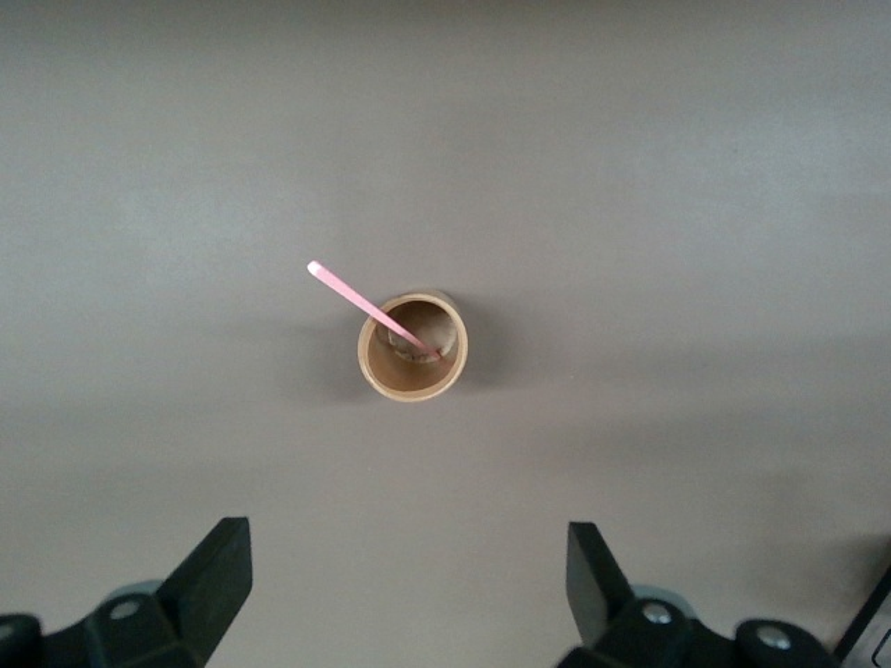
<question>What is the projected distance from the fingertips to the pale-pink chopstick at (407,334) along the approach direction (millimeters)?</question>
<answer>272mm</answer>
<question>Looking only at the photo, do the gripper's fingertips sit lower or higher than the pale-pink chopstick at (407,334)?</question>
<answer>Lower</answer>
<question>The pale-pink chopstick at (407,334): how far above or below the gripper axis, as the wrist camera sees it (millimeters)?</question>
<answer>Up: 30mm</answer>
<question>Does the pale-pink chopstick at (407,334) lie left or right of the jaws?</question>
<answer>Left</answer>
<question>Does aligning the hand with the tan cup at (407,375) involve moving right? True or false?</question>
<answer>False</answer>
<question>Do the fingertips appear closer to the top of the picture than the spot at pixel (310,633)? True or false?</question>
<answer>True</answer>
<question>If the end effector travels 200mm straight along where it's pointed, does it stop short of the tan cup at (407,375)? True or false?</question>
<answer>True</answer>
